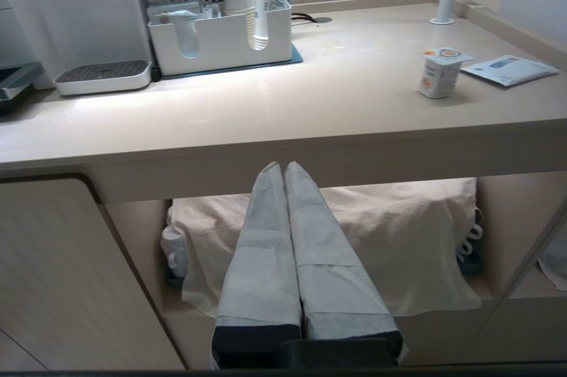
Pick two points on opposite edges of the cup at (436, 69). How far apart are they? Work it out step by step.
Actual size ≈ 5.8 cm
Endpoints: (424, 62), (456, 81)
Apparent size = sqrt((456 - 424)^2 + (81 - 62)^2) = 37 px
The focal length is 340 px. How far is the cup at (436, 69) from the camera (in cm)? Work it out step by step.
Distance from the camera = focal length * actual size / apparent size = 340 * 5.8 / 37 = 53.3 cm
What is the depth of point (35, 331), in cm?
86.9
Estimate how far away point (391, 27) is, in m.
0.861
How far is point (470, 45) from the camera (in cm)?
72.0
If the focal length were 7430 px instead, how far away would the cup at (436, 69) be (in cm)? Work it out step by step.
Distance from the camera = focal length * actual size / apparent size = 7430 * 5.8 / 37 = 1164.7 cm
